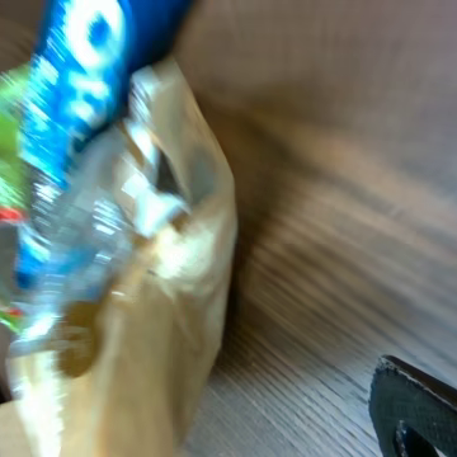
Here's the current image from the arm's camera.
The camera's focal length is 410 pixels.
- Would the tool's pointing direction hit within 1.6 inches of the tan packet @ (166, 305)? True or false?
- true
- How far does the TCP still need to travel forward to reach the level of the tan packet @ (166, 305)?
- 2 inches
